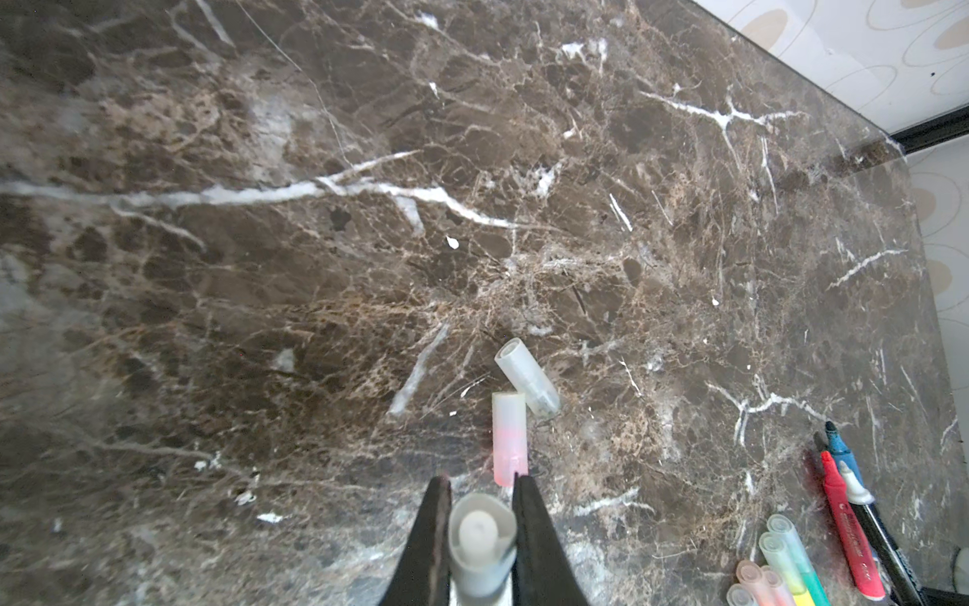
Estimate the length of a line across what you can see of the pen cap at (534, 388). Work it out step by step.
Physical size ≈ 3.8 cm
Edge pixels: (504, 345), (554, 415)
Size in pixels = √((554 − 504)² + (415 − 345)²) = 86 px
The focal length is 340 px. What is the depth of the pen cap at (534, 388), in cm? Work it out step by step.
Depth = focal length × physical size ÷ size in pixels = 340 × 3.8 ÷ 86 = 15.0 cm
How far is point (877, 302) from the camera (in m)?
0.39
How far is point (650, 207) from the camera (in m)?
0.23
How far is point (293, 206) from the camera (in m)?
0.13
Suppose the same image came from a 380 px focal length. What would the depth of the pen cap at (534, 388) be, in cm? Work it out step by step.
Depth = focal length × physical size ÷ size in pixels = 380 × 3.8 ÷ 86 = 16.8 cm
